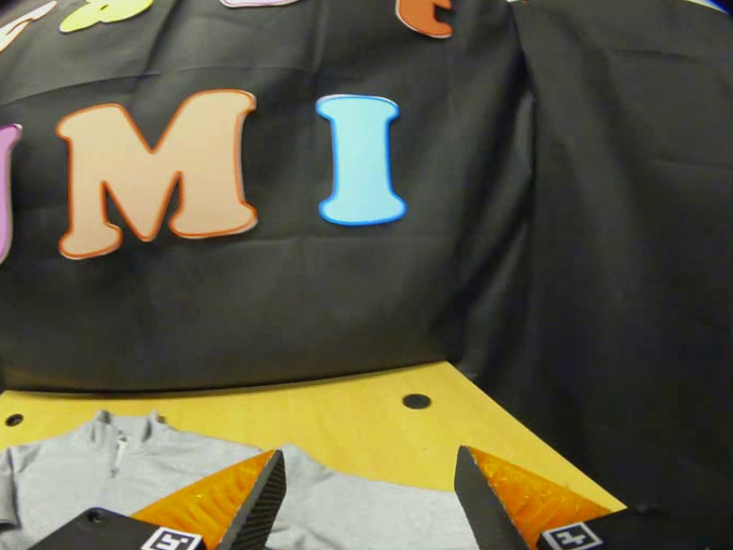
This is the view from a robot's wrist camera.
(1) Is the sweater at (109, 478) less than 0.2 m out from the lens?
A: No
B: Yes
Solution: A
(2) Which is farther away in this picture, pixel (223, 307) or pixel (467, 549)?
A: pixel (223, 307)
B: pixel (467, 549)
Solution: A
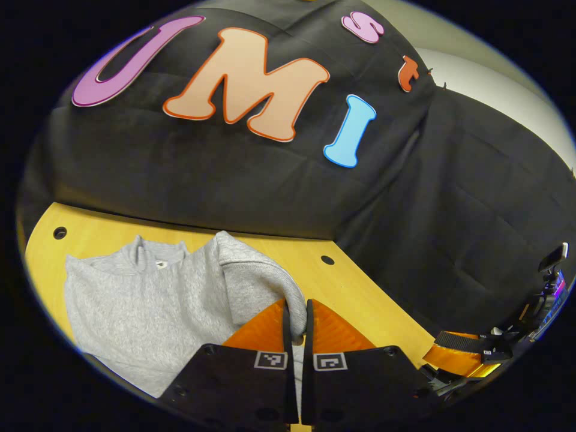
(3) Is pixel (278, 222) less than 0.31 m out from the lens?
A: Yes
B: No
Solution: B
(4) Which is farther away in this picture, pixel (297, 182) or the ribbed cuff at (278, 288)?
A: the ribbed cuff at (278, 288)
B: pixel (297, 182)
Solution: B
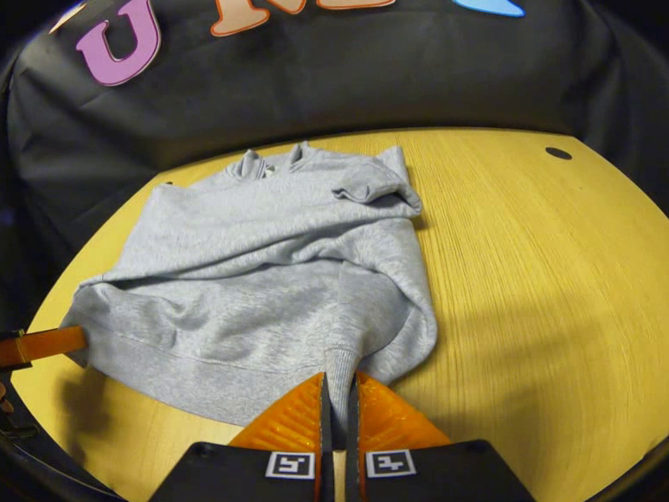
(5) Is the wooden tabletop at (564, 289) less than 0.12 m out from the lens?
A: Yes
B: No
Solution: B
(6) Which is farther away in this picture, pixel (472, 326) or pixel (246, 196)?
A: pixel (246, 196)
B: pixel (472, 326)
Solution: A
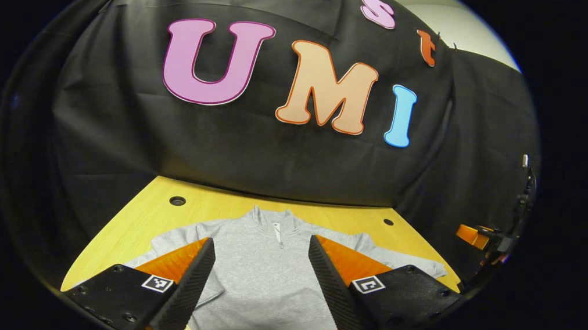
(7) Is the yellow wooden table at (148, 217) less than 0.3 m out from the lens?
A: No
B: Yes
Solution: A
(8) Which is farther away in this picture, the grey zip-neck sweater at (264, 284) or pixel (301, 270)?
A: pixel (301, 270)
B: the grey zip-neck sweater at (264, 284)
Solution: A
